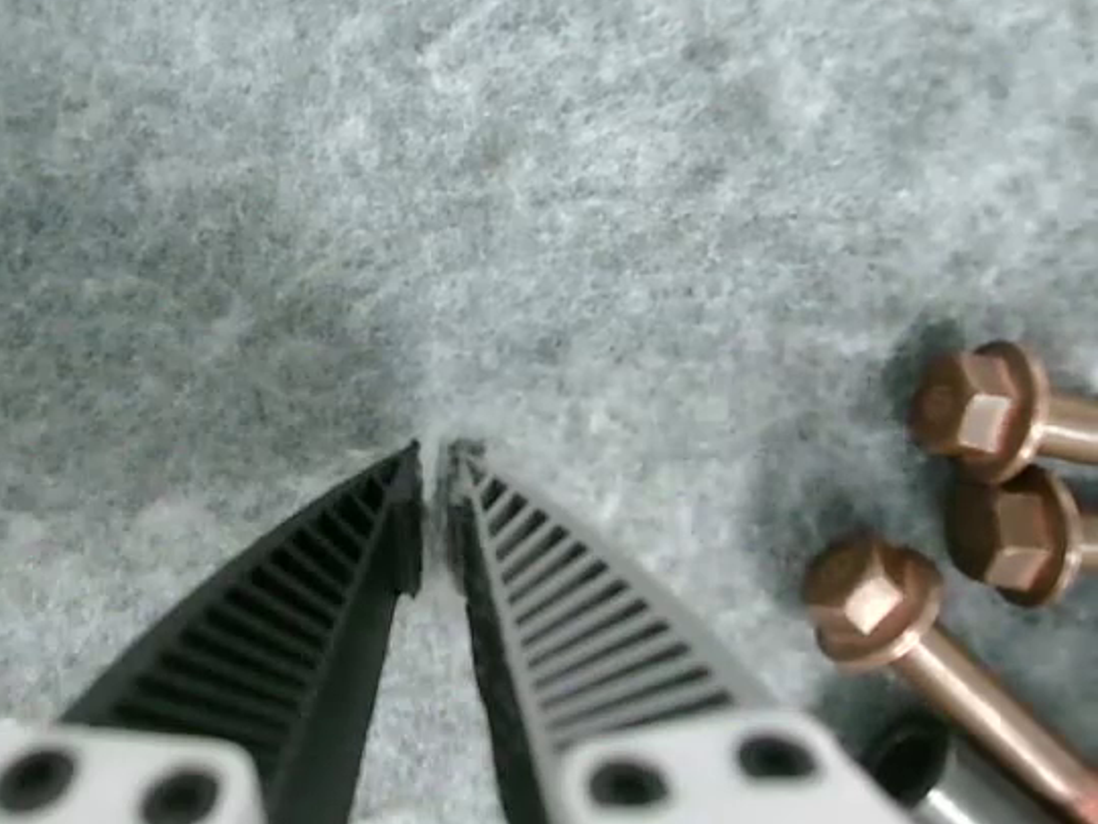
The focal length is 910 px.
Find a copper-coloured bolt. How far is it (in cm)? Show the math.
Location: (987, 409)
Opposite edges: (989, 345), (1016, 473)
Size in pixels = √((1016 − 989)² + (473 − 345)²) = 131 px
Physical size ≈ 1.8 cm
Distance = focal length × physical size / size in pixels = 910 × 1.8 / 131 = 12.5 cm
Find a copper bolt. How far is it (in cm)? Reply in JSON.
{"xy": [875, 593], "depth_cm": 12.9}
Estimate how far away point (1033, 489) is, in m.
0.130
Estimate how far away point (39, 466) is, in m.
0.145
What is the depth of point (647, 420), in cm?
14.0
